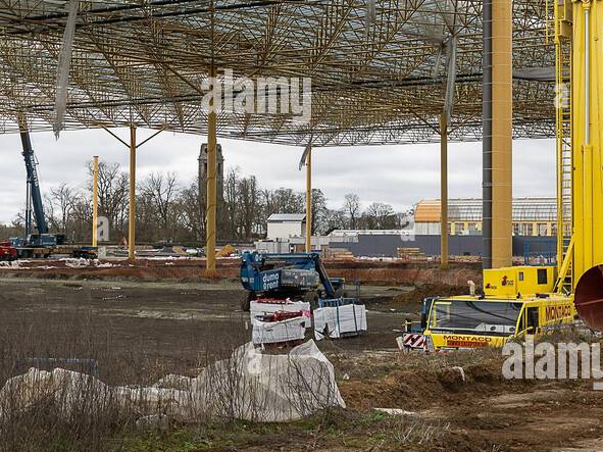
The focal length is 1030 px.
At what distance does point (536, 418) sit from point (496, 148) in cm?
932

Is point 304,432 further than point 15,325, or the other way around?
point 15,325

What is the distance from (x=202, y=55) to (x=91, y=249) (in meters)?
29.6

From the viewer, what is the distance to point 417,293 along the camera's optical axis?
39.5m

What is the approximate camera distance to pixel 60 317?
25644 millimetres

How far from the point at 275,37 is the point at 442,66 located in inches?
333

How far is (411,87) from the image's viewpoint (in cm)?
5446

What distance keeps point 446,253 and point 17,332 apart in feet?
122

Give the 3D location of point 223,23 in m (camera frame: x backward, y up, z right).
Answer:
(-41.17, 8.16, -3.14)

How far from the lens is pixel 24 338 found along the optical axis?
579 inches

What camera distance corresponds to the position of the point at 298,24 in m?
43.1

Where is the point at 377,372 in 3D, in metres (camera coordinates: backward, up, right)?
(-15.78, -2.19, 1.12)

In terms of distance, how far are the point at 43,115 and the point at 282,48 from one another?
86.8 feet

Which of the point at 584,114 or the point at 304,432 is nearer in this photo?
the point at 304,432

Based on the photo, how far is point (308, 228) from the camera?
66925mm

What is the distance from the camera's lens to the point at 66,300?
118ft

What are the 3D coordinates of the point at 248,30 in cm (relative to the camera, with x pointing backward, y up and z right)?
(-4256, 817, -222)

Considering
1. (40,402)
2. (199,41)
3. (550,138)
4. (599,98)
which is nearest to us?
(40,402)

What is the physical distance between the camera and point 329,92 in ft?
189

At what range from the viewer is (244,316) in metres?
30.0

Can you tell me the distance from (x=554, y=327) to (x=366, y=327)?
8.60m

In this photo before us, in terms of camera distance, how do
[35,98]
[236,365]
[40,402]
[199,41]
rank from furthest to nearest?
[35,98] > [199,41] > [236,365] > [40,402]
